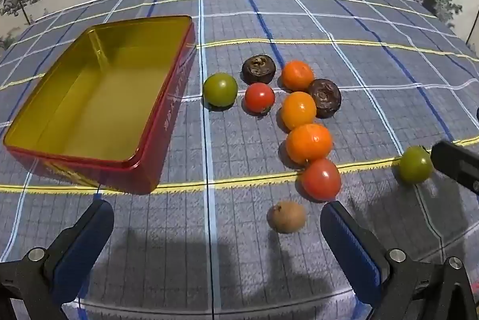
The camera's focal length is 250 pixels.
Which half, bottom or top, does the open red toffee tin seen at (103, 95) occupy after the frame is given a three-quarter turn anticlockwise?
top
Would taping a card over the left half of the image leave the blue plaid cloth seen at (355, 27) mostly uncovered?
yes
Would the brown longan need a longer hook than the green tomato seen at (220, 89) to pull it in to the camera?
no
Assuming identical actual sizes, which would cover more pixels: the brown longan or the green tomato seen at (220, 89)?
the brown longan
From the middle of the image, which direction, right or left, should a sideways sweep go so that it reaches the border having never met the open red toffee tin seen at (103, 95)?
right
